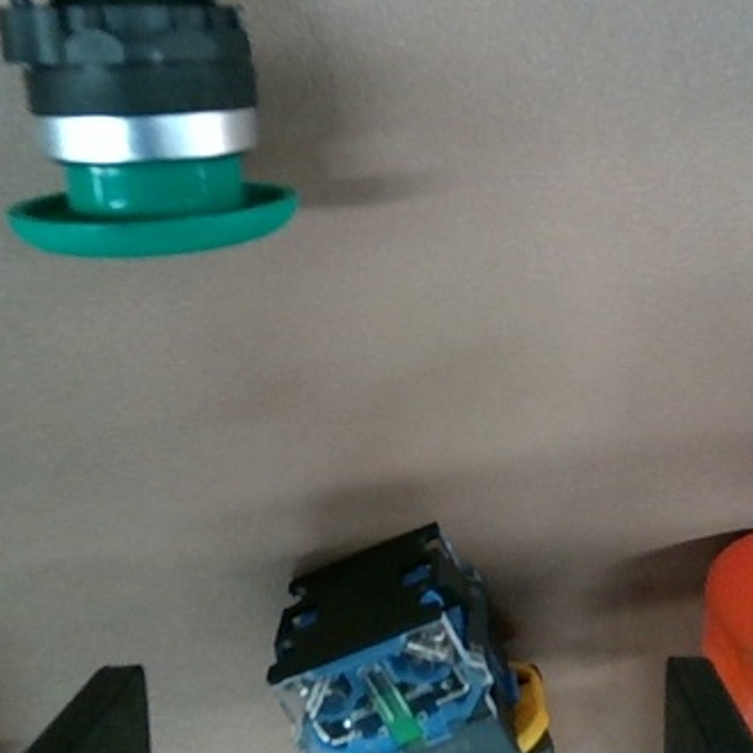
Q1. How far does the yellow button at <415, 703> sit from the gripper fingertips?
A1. 11 millimetres

